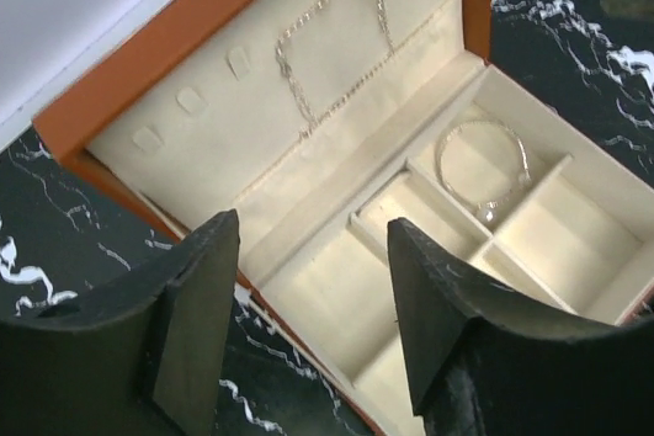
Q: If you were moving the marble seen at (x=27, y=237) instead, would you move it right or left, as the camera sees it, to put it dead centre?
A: right
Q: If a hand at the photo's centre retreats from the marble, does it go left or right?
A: right
